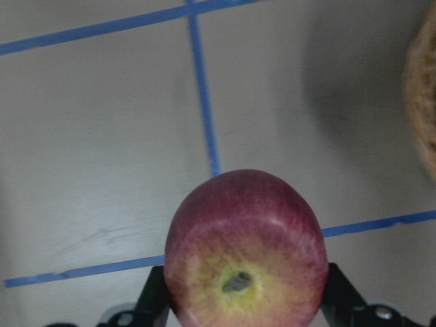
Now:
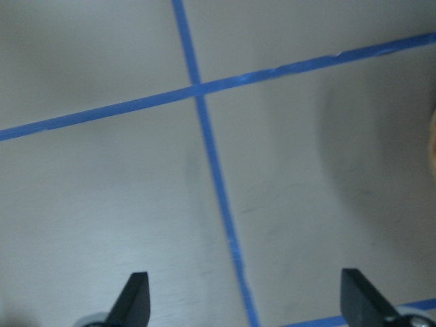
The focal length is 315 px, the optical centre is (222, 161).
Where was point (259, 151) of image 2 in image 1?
[248, 75]
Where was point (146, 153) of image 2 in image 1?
[136, 73]
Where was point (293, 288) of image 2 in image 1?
hidden
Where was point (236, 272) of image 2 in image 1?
hidden
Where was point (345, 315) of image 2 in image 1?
on the gripper
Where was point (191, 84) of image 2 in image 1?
[184, 3]
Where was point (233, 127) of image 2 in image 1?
[224, 49]
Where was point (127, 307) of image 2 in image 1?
on the gripper
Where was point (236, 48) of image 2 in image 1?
out of view
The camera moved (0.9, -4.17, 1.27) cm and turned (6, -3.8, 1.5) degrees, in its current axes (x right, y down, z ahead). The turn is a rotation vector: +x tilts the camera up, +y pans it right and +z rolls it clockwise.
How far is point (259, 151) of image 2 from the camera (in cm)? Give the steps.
Same point in image 1: (248, 75)
Lens distortion: small
Without the rotation = (248, 75) rotated by (-6, 3.8, -1.5) degrees = (267, 108)
Shift in y = 108 − 151 = -43 px
Pixels from centre = 108 − 161 = -53 px
Depth = (focal length × move down − pixels from centre × move ahead) / shift = (315 × (-4.17) − (-53) × 1.27) / (-43) = (-1313.55 − (-67.31)) / (-43) = -1246.24 / (-43) = 29.0 cm
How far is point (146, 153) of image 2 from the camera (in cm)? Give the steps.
Same point in image 1: (136, 73)
Lens distortion: small
Without the rotation = (136, 73) rotated by (-6, 3.8, -1.5) degrees = (158, 111)
Shift in y = 111 − 153 = -42 px
Pixels from centre = 111 − 161 = -50 px
Depth = (focal length × move down − pixels from centre × move ahead) / shift = (315 × (-4.17) − (-50) × 1.27) / (-42) = (-1313.55 − (-63.5)) / (-42) = -1250.05 / (-42) = 29.8 cm
